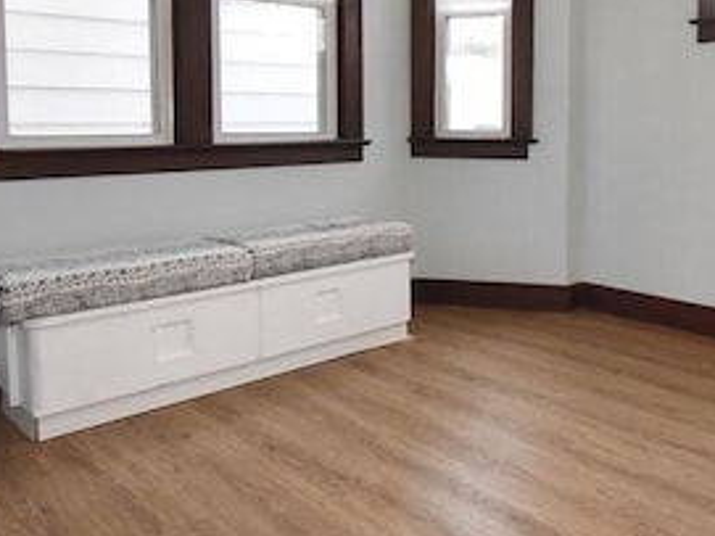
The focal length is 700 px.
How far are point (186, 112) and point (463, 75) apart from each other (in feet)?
5.08

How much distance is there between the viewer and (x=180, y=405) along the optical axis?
295cm

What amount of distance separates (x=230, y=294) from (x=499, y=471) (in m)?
1.32

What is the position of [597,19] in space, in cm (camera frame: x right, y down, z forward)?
(135, -140, 360)

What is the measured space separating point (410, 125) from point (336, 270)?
117 cm

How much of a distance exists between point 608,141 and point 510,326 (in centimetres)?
116

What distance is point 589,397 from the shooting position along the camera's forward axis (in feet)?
9.01

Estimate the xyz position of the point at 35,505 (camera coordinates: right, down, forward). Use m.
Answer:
(-0.87, 0.63, 2.27)

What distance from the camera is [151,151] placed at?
3229 millimetres

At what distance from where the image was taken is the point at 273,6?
139 inches

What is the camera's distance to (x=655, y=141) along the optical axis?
3448mm

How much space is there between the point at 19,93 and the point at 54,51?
22 cm

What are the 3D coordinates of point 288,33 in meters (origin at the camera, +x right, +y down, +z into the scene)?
(-0.34, -1.25, 3.61)

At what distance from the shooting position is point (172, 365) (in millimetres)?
2906

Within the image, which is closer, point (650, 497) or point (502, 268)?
point (650, 497)

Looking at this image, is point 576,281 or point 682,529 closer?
point 682,529

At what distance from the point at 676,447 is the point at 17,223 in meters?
2.62

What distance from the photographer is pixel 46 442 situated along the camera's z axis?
2.70 meters

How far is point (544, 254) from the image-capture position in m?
3.85

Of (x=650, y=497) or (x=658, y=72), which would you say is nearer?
(x=650, y=497)

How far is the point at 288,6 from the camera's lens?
3.58 metres

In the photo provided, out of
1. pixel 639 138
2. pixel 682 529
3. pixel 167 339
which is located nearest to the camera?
pixel 682 529

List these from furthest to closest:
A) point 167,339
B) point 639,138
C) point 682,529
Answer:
point 639,138 → point 167,339 → point 682,529
